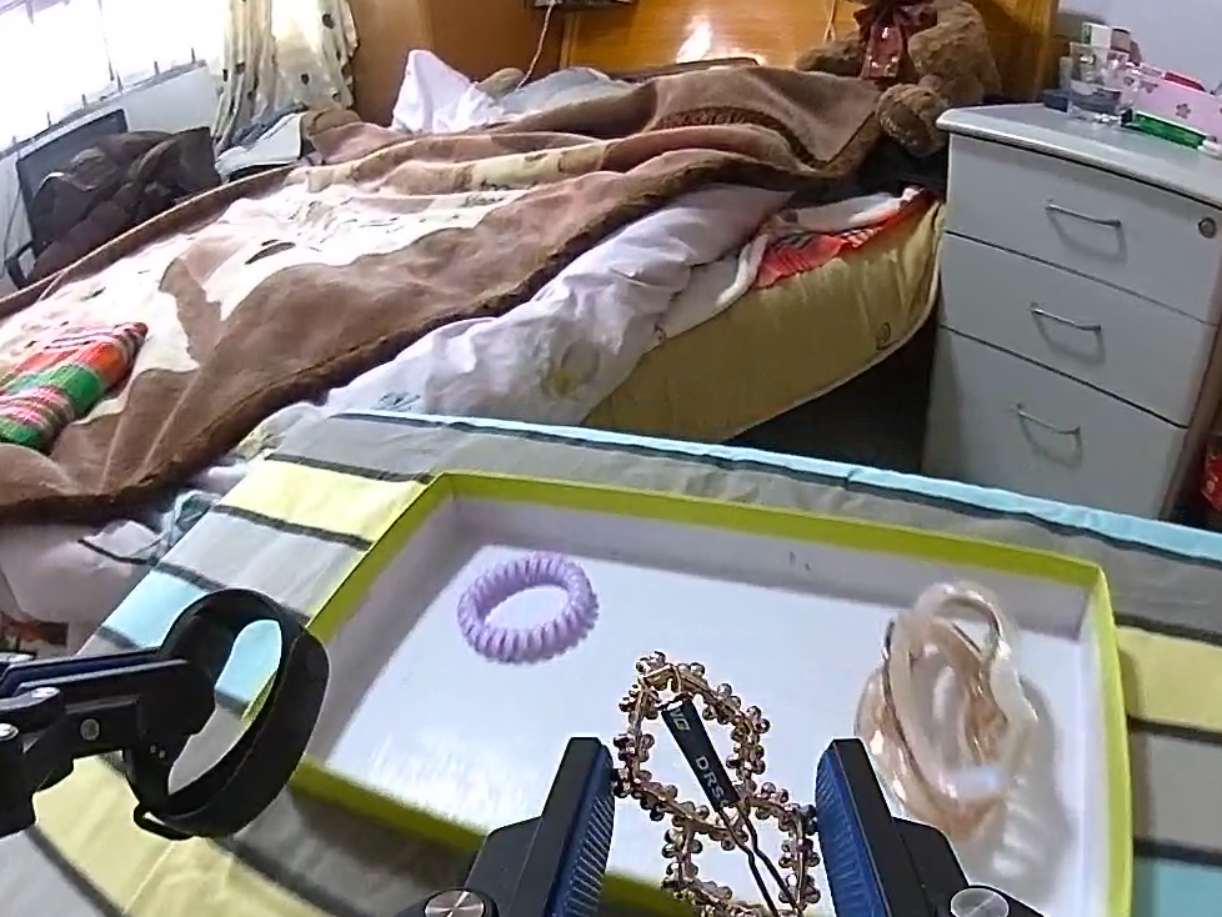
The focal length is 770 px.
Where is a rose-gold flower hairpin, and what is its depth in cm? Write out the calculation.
Pixel: (667, 687)
Edges: (668, 861), (795, 803)
Span in the image = sqrt((795 - 668)^2 + (861 - 803)^2) = 140 px
Physical span ≈ 2.3 cm
Distance = focal length * physical span / span in the image = 770 * 2.3 / 140 = 12.6 cm
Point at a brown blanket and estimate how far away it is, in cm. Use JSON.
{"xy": [265, 292], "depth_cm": 71.5}
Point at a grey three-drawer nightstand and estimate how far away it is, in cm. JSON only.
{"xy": [1105, 259], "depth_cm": 76.4}
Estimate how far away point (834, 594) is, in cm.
29.8
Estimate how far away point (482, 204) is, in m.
1.023
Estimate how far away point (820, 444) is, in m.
1.247
